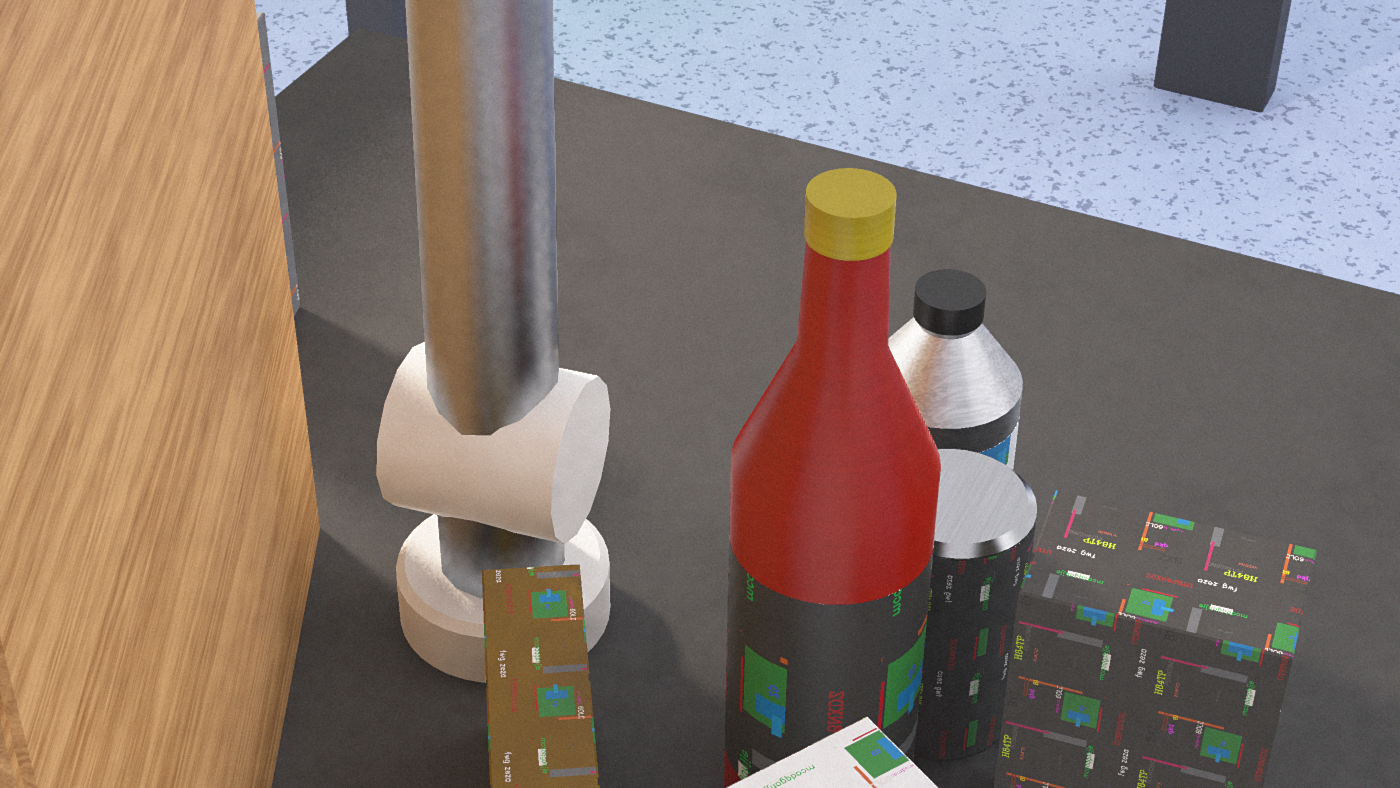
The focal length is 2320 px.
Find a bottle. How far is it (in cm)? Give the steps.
Pixel: (831, 507)
Endpoints: (731, 476), (939, 481)
Size in the image = sqrt((939 - 731)**2 + (481 - 476)**2) = 208 px
Real size ~ 7.4 cm
Depth = focal length * real size / size in the image = 2320 * 7.4 / 208 = 82.5 cm
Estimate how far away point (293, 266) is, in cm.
120.6
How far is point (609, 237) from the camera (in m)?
1.279
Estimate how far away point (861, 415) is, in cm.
79.9
